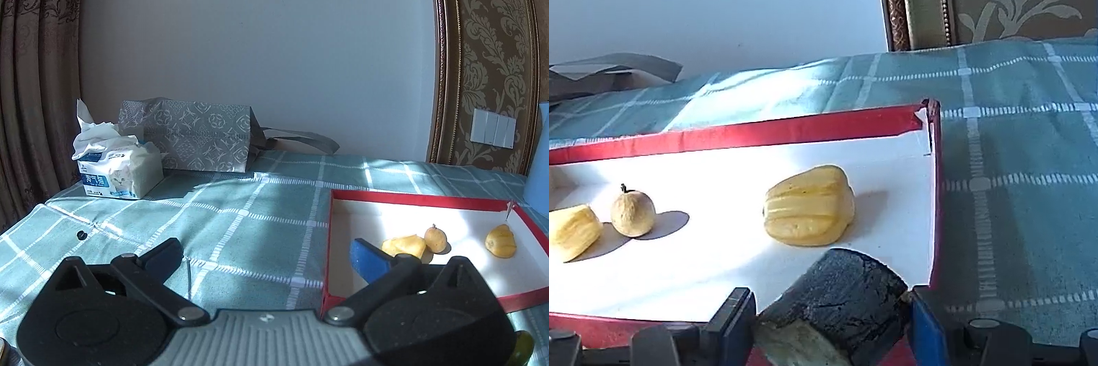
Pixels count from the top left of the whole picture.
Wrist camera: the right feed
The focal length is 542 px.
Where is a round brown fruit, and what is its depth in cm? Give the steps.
Pixel: (631, 212)
Edges: (622, 236), (644, 193)
Size in the image = sqrt((644 - 622)^2 + (236 - 193)^2) = 48 px
Physical size ≈ 2.9 cm
Distance from the camera = focal length * physical size / size in the image = 542 * 2.9 / 48 = 32.7 cm
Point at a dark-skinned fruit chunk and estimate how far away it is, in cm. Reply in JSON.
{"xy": [836, 319], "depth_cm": 11.8}
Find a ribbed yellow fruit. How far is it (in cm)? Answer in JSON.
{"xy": [812, 205], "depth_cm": 27.9}
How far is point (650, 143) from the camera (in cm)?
38.7
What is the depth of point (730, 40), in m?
0.746
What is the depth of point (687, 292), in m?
0.265
